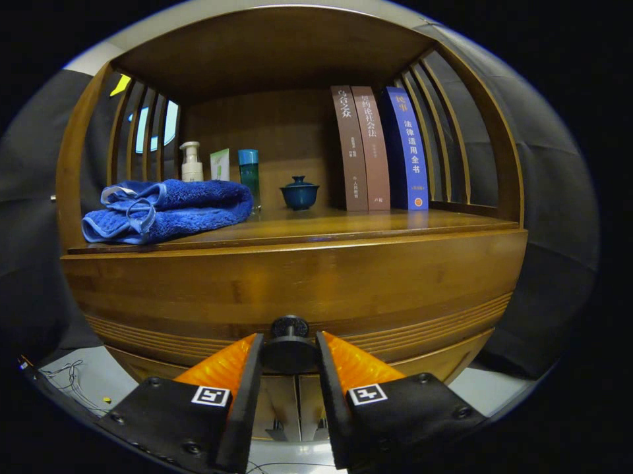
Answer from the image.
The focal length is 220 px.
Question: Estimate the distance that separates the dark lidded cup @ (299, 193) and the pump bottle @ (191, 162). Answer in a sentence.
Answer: The straight-line distance between the dark lidded cup @ (299, 193) and the pump bottle @ (191, 162) is 22.4cm.

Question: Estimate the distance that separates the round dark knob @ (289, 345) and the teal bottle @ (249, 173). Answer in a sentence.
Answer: The straight-line distance between the round dark knob @ (289, 345) and the teal bottle @ (249, 173) is 34.8cm.

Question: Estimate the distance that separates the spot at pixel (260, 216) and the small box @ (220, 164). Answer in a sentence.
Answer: The straight-line distance between the spot at pixel (260, 216) and the small box @ (220, 164) is 15.8cm.

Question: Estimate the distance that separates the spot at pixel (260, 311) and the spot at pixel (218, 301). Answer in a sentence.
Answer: The straight-line distance between the spot at pixel (260, 311) and the spot at pixel (218, 301) is 2.8cm.

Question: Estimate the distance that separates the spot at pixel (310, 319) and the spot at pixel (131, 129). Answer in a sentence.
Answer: The straight-line distance between the spot at pixel (310, 319) and the spot at pixel (131, 129) is 42.2cm.

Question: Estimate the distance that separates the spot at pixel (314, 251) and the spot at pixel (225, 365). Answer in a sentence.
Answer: The straight-line distance between the spot at pixel (314, 251) and the spot at pixel (225, 365) is 8.9cm.

